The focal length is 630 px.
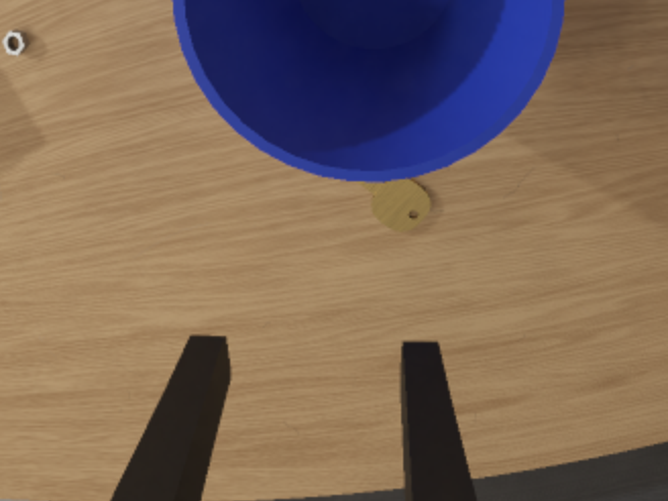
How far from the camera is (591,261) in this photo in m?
0.266

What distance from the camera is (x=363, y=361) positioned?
11.85 inches

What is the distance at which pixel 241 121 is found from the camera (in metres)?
0.151

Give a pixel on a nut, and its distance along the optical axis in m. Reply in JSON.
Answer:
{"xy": [11, 41], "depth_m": 0.234}

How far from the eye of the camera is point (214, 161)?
25.7 centimetres

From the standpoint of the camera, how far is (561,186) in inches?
9.84

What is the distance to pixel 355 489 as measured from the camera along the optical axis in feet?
1.144

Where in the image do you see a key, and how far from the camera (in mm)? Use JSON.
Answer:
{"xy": [398, 202], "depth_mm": 256}

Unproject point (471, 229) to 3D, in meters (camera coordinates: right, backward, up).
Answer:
(0.058, -0.263, 0.009)

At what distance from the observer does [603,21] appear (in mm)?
215

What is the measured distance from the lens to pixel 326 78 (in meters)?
0.196
